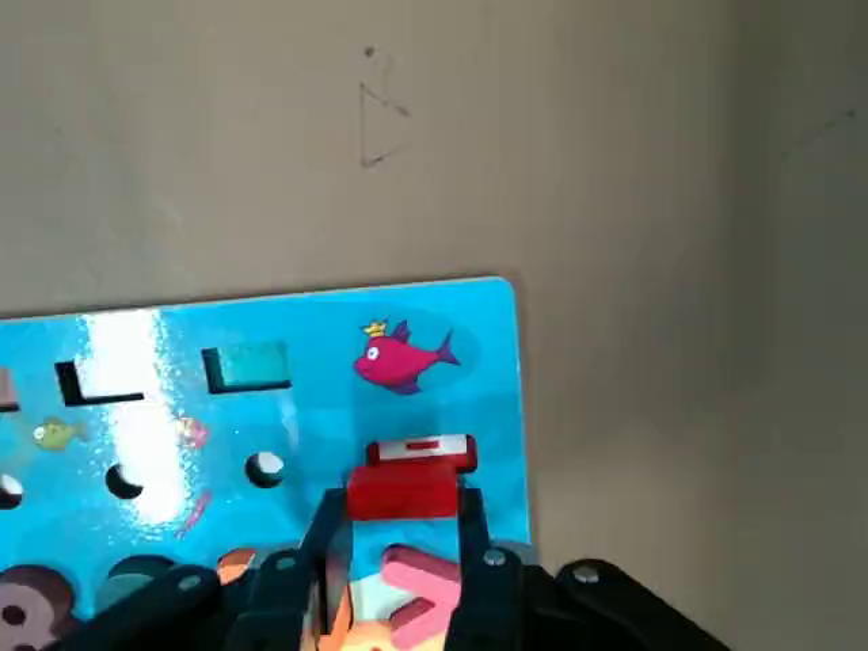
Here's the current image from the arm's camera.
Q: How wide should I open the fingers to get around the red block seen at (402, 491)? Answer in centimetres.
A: 1.5 cm
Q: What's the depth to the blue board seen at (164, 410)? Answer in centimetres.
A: 16.0 cm
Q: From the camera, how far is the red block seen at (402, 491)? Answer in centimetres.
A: 14.7 cm
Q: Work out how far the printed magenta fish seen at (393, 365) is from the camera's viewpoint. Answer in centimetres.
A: 15.6 cm
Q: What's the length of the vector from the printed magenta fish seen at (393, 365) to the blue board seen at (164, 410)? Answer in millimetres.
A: 72 mm
